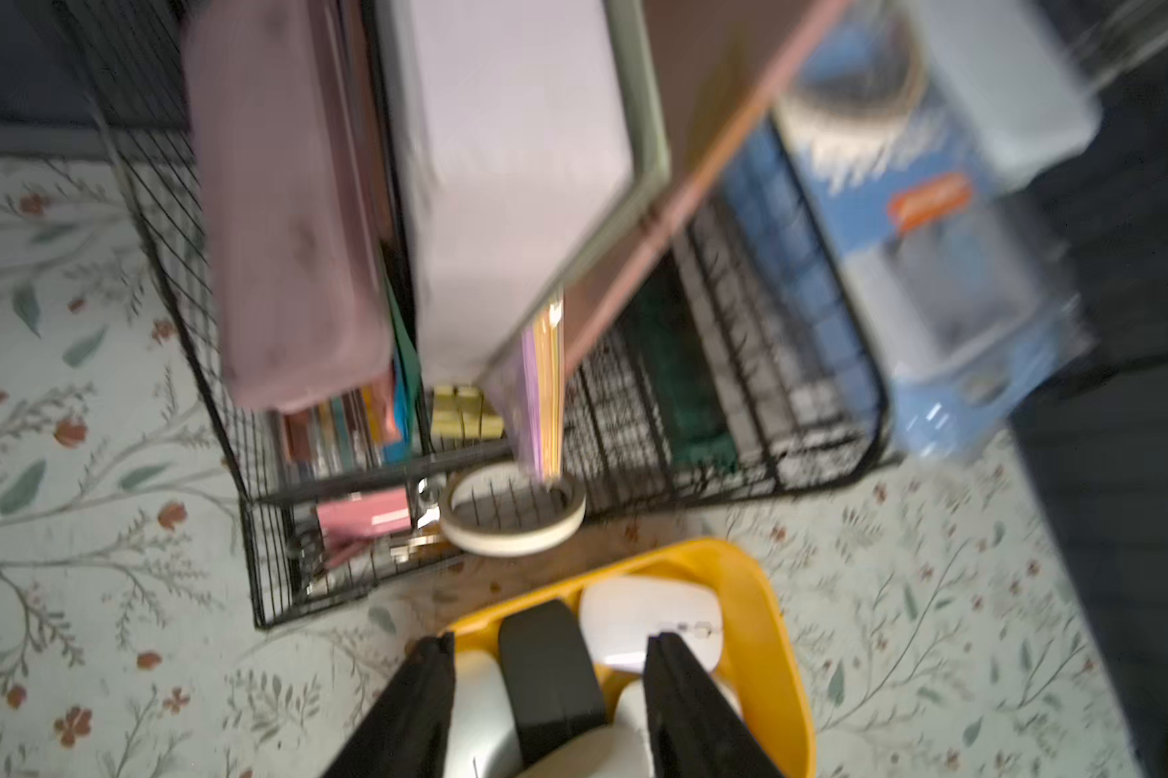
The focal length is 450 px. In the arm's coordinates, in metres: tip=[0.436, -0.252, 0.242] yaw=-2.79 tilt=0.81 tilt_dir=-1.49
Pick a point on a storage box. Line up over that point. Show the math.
Storage box: pixel (775, 648)
Going straight down, the gripper lands at: (449, 583)
Offset right in the picture ≈ 0.208 m
Offset up in the picture ≈ -0.038 m
Picture right, in the arm's axes = (cos(yaw), sin(yaw)) = (cos(-2.79), sin(-2.79)) = (-0.939, -0.344)
Picture up, in the arm's axes = (-sin(yaw), cos(yaw)) = (0.344, -0.939)
Move = offset right × picture right + offset up × picture up = 0.208 × (-0.939, -0.344) + (-0.038) × (0.344, -0.939) = (-0.208, -0.036) m
New position = tip + move = (0.436, -0.252) + (-0.208, -0.036) = (0.228, -0.288) m
Distance to move = √((-0.208)² + (-0.036)²) = 0.211 m
Lined up before moving (within 0.02 m)? 0.211 ≥ 0.02, so no
